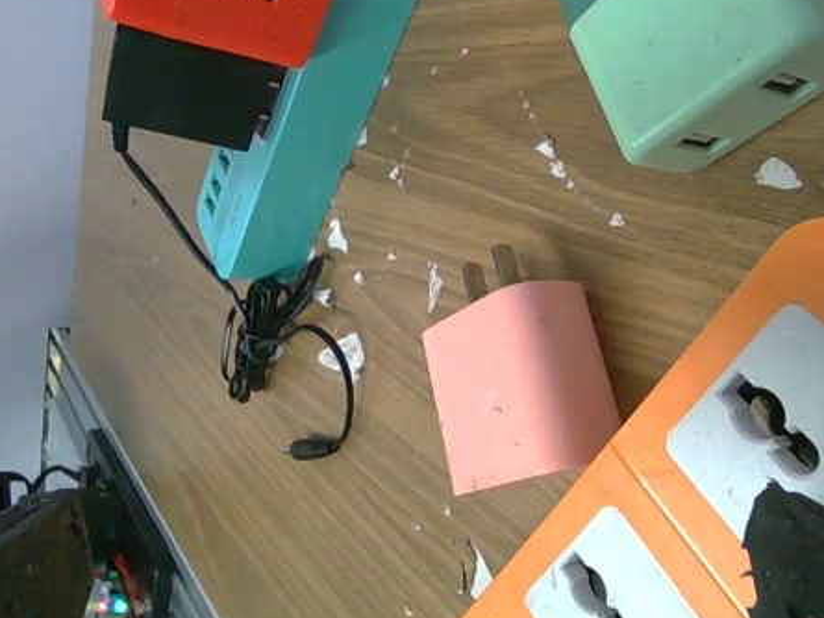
In image coordinates where x increases rightward, what sign, positive or negative, does the horizontal displacement from the pink plug adapter at [523, 385] to the green adapter at [711, 6] have?
positive
Suppose the green adapter at [711, 6] got nudged directly away from the pink plug adapter at [523, 385]. Would it move to the right or left in the image?
right
Sorting by position in the frame with the lowest in the image listed first, which of the green adapter at [711, 6] or the pink plug adapter at [523, 385] comes first?
the pink plug adapter
